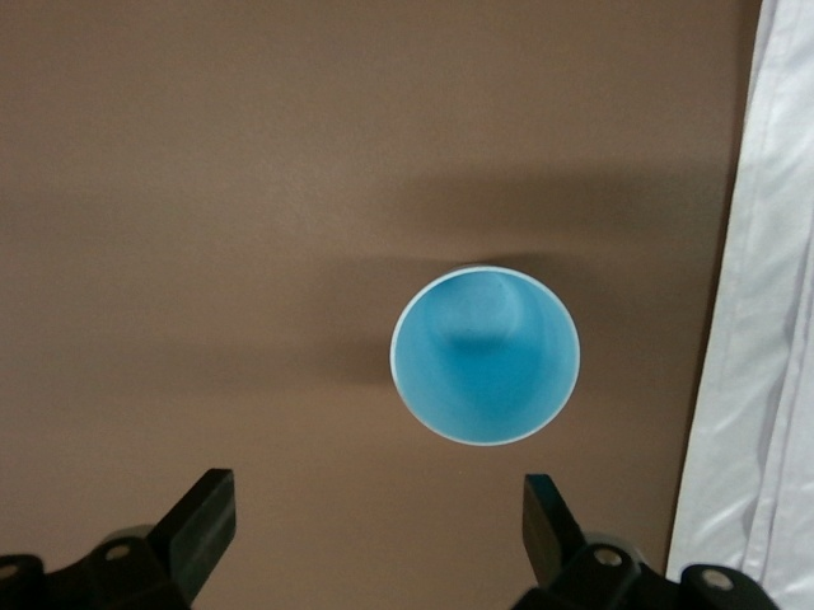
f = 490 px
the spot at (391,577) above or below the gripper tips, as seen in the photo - below
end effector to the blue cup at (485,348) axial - 12.2 centimeters
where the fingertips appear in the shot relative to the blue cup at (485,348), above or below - below
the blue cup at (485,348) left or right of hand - right
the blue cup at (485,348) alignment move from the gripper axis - right by 5.3 centimeters, up by 3.0 centimeters
